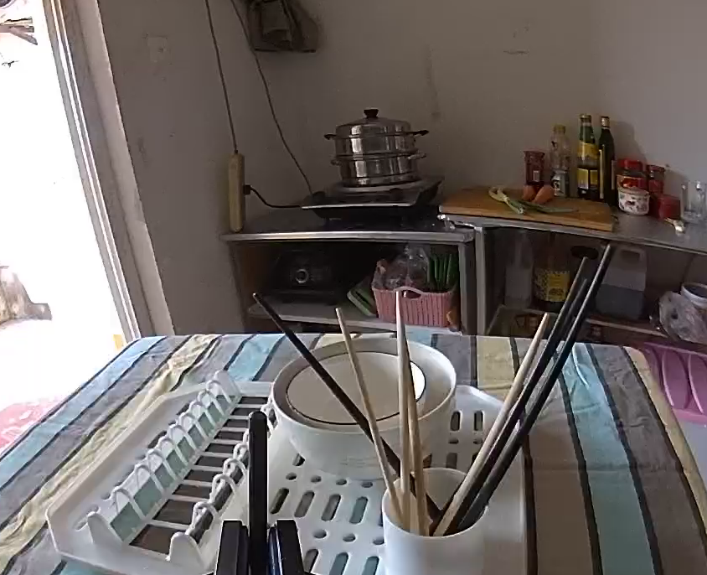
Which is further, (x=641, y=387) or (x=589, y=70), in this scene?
(x=589, y=70)

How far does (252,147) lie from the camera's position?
161.7 centimetres

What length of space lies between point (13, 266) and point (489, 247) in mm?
3062

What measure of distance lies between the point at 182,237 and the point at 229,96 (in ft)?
1.621

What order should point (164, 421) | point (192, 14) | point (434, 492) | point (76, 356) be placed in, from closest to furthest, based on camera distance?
point (434, 492)
point (164, 421)
point (192, 14)
point (76, 356)

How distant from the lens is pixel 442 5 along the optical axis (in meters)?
1.496

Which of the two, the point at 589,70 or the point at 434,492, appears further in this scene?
the point at 589,70

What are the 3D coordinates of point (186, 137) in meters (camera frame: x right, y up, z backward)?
(-0.445, 0.439, -1.368)

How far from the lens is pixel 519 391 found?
297 mm

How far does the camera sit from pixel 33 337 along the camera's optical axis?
2.884 metres

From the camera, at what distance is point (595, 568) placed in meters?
0.302

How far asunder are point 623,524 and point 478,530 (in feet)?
0.533

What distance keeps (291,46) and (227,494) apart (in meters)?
1.642

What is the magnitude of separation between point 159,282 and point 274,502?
3.455 feet

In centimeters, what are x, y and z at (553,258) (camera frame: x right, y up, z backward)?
(61.0, 11.2, -149.9)

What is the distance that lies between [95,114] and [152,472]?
1.112 metres

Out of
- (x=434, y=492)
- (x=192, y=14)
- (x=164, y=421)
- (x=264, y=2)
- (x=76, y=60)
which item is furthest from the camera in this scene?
(x=264, y=2)

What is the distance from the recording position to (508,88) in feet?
4.957

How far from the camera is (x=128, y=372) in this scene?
0.664 meters

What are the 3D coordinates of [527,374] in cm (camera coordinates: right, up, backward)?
(10.6, -4.7, -29.8)

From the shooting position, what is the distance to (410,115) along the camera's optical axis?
166.7cm

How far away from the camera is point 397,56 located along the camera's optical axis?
1615 millimetres

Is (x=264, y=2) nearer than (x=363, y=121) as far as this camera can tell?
No
